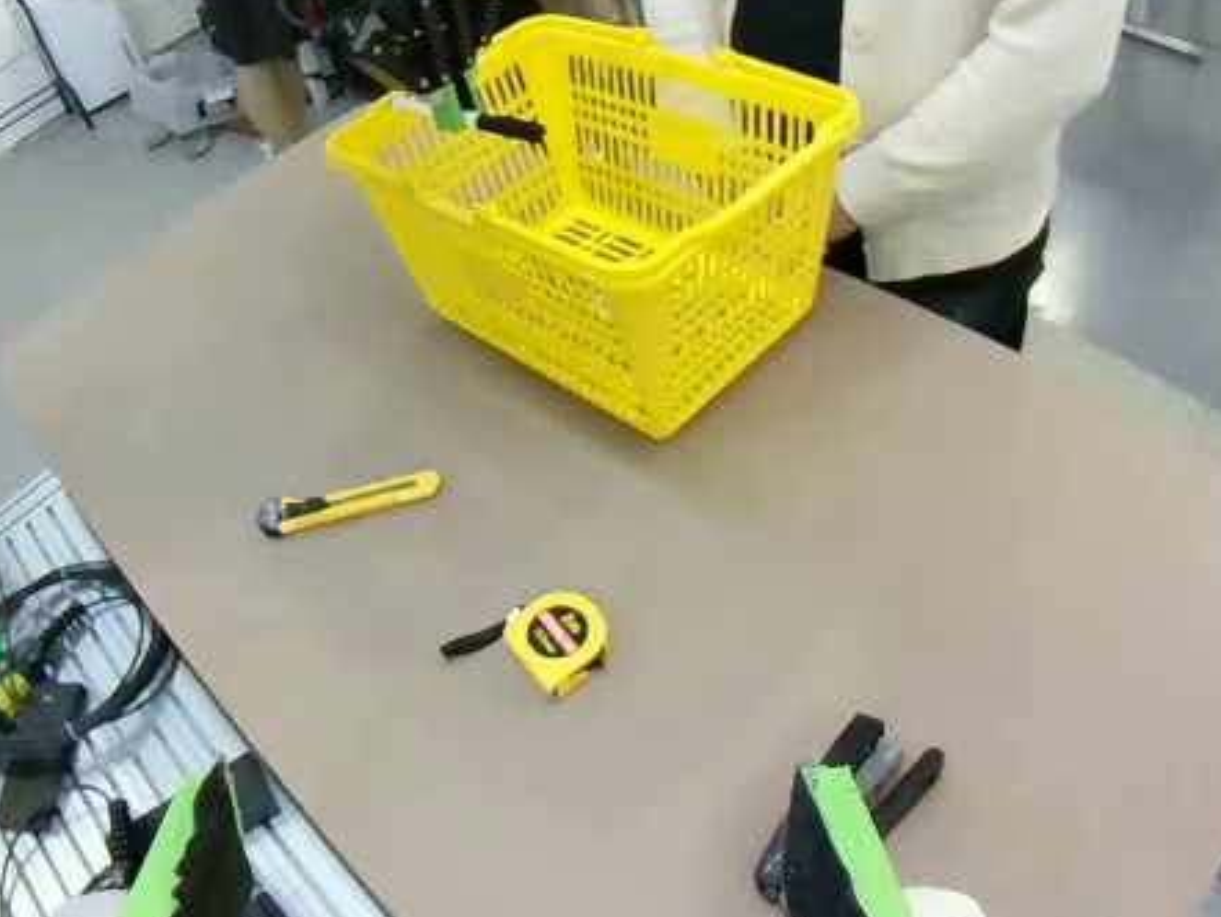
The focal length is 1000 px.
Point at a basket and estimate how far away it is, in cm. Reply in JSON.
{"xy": [633, 307], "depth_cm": 59.2}
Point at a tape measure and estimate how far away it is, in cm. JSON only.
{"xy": [553, 633], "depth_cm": 61.7}
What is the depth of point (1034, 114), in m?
0.624
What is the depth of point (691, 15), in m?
0.885
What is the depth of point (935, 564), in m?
0.601
